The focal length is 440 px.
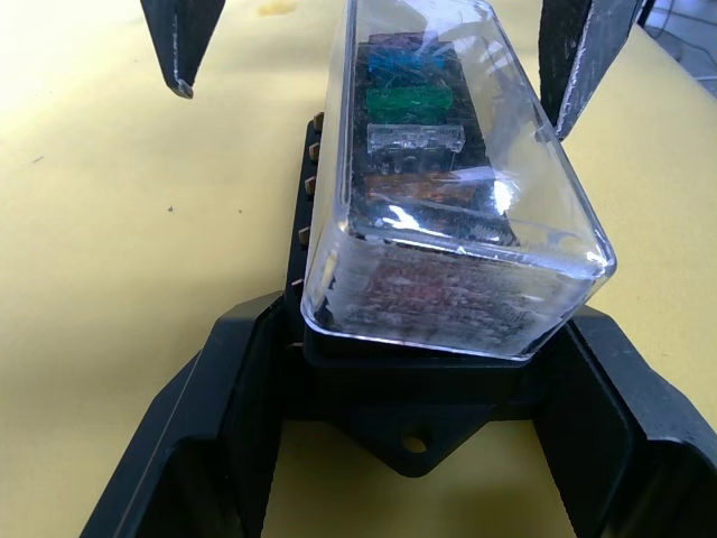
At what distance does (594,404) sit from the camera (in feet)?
0.205

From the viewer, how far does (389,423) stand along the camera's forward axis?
0.247 ft

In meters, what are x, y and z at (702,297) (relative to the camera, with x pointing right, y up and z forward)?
(0.084, -0.007, 0.105)

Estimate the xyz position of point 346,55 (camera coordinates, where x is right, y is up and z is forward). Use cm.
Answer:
(-0.3, 4.7, 9.7)

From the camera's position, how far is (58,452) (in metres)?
0.083

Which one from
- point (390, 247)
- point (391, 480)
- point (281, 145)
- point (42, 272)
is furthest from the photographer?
point (281, 145)

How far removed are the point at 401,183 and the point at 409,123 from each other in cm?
2.1

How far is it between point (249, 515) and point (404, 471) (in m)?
0.026

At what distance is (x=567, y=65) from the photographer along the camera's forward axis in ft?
0.266

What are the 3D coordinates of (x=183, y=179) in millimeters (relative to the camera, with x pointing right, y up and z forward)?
(-54, 27, 134)

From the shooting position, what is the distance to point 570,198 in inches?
2.64

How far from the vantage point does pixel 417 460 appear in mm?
73

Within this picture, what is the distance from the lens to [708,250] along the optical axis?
0.115 meters

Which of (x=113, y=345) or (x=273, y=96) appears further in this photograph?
(x=273, y=96)

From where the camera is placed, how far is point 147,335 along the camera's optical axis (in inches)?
3.94

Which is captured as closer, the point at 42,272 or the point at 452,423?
the point at 452,423

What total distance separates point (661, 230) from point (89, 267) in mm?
155

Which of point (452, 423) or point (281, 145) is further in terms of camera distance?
point (281, 145)

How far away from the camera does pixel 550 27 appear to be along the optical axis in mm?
85

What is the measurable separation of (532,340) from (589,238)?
18 millimetres

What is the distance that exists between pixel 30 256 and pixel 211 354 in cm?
8.5

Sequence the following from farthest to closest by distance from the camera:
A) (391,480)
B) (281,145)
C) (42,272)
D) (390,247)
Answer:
(281,145), (42,272), (391,480), (390,247)
